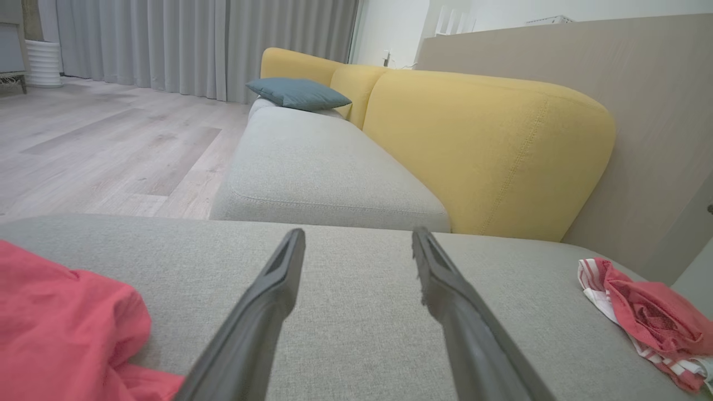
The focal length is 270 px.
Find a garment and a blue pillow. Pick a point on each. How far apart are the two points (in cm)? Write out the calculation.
Garment: at (75, 321), depth ≈ 15.2 cm
Blue pillow: at (305, 95), depth ≈ 152.9 cm
Gap across the image ≈ 73.6 cm
Depth gap = 152.9 − 15.2 = 137.7 cm
Total distance = √(gap across the image² + depth gap²) = √(73.6² + 137.7²) = 156.1 cm
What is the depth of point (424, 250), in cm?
9.0
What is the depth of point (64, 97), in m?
1.989
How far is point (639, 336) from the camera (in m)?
0.295
